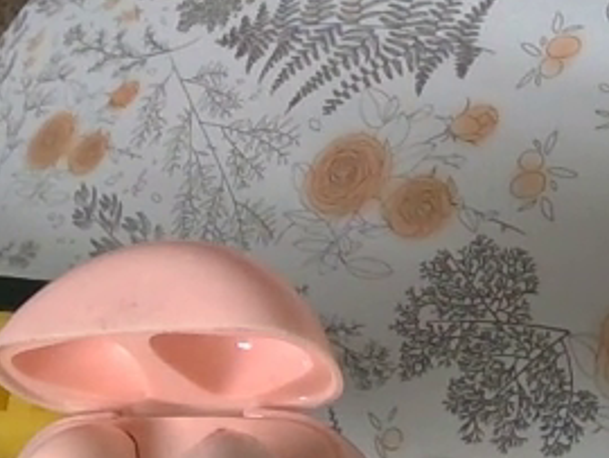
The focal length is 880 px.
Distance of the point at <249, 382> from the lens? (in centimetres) 10.9 cm
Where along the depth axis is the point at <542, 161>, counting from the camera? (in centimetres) 32.5 cm
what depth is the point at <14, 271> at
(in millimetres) 464 mm
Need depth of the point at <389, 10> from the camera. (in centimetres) 40.7 cm
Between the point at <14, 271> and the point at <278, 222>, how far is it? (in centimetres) 16.9 cm
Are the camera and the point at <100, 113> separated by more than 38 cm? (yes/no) yes
